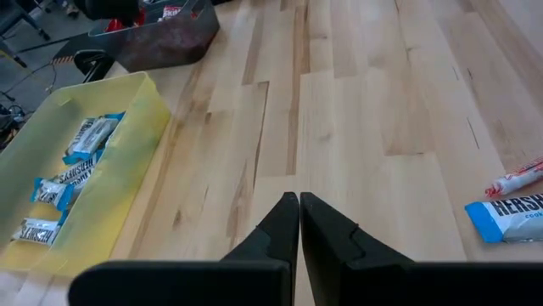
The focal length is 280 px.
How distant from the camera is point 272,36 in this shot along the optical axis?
44.4 cm

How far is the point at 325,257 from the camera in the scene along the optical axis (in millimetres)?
70

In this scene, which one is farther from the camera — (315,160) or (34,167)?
(34,167)

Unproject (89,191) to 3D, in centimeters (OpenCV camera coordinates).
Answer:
(-18.2, 3.6, 26.9)

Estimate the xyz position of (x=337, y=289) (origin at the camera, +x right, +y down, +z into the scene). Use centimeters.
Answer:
(1.4, 3.0, 6.2)

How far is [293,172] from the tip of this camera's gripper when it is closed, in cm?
17.3

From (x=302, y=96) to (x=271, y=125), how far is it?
55 mm

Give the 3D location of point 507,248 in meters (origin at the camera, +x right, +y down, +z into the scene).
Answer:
(0.165, 0.066, 0.192)

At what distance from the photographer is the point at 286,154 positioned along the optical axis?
29.9cm

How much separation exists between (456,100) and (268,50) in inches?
10.48

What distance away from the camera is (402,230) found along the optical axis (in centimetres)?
21.9

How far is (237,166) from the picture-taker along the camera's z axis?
0.309 meters

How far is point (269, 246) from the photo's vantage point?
0.064m

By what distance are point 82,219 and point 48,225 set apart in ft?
0.345

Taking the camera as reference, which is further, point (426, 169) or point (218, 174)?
point (218, 174)

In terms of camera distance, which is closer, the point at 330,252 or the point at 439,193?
the point at 330,252

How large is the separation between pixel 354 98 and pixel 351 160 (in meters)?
0.085

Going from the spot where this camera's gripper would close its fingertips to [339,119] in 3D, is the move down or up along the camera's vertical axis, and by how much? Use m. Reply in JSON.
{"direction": "up", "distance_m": 0.059}

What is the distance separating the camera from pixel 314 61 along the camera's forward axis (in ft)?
1.230

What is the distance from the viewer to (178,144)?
0.361m

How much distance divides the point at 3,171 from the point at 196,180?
26.5 cm

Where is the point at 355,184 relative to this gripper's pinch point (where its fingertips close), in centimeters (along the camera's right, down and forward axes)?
(6.6, 0.8, 14.5)

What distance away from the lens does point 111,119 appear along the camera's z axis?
41.1 centimetres

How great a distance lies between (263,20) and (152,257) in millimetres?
410

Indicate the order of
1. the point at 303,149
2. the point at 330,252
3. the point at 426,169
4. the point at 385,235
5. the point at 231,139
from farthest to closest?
the point at 231,139 > the point at 303,149 > the point at 426,169 > the point at 385,235 > the point at 330,252

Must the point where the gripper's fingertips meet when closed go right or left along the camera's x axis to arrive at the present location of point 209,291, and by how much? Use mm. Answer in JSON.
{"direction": "left", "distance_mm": 18}

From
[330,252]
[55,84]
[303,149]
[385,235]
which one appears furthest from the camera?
[55,84]
